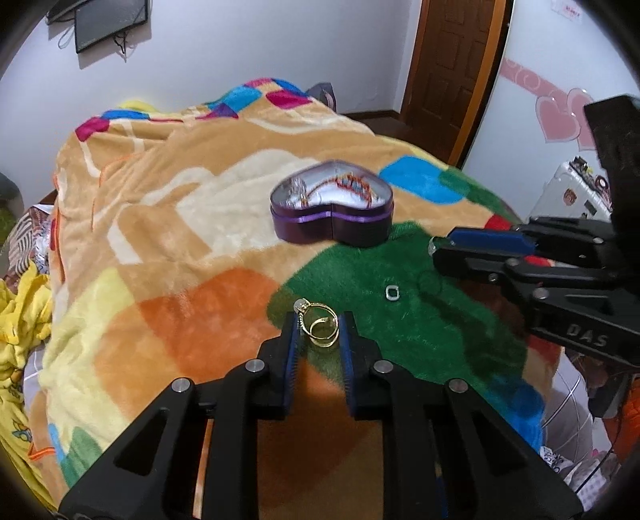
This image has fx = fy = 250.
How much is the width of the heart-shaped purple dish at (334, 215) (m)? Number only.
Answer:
0.099
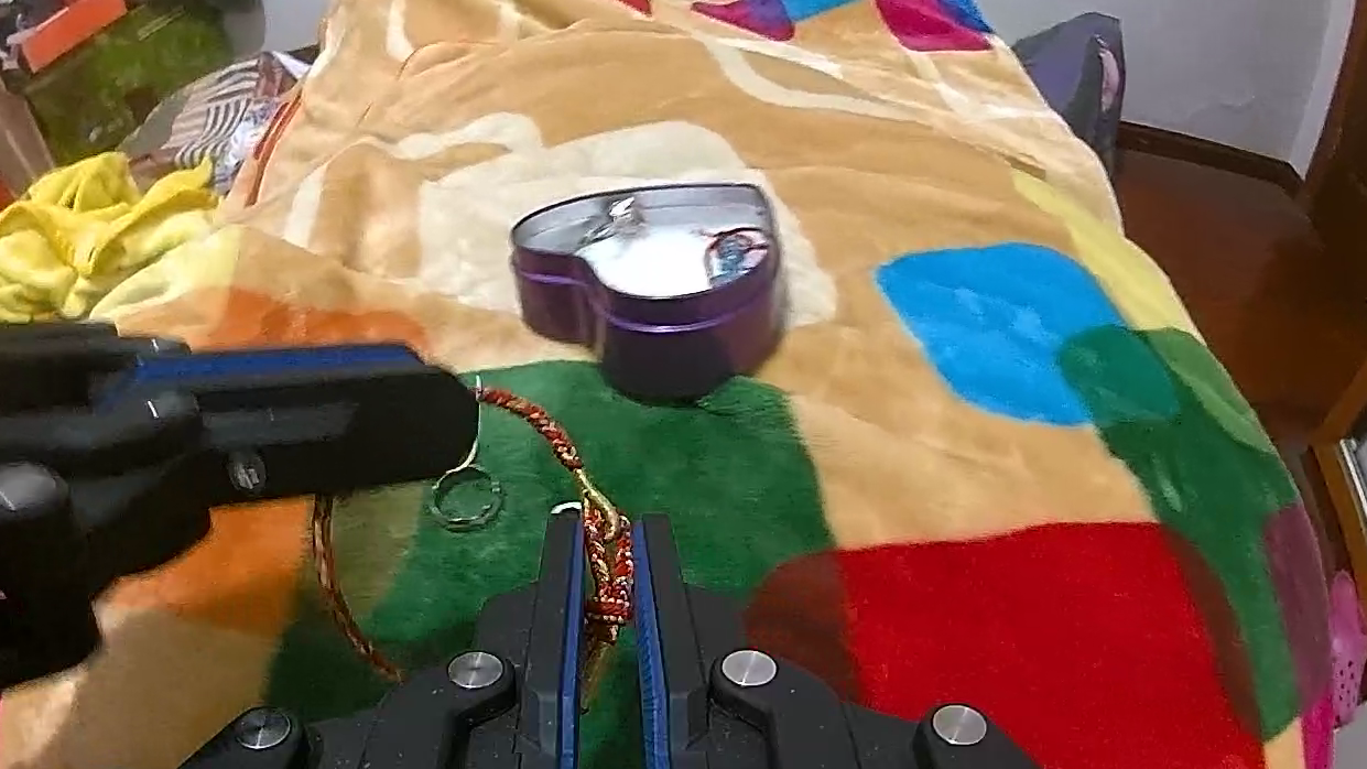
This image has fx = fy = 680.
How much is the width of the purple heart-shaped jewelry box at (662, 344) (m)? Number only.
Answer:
0.095
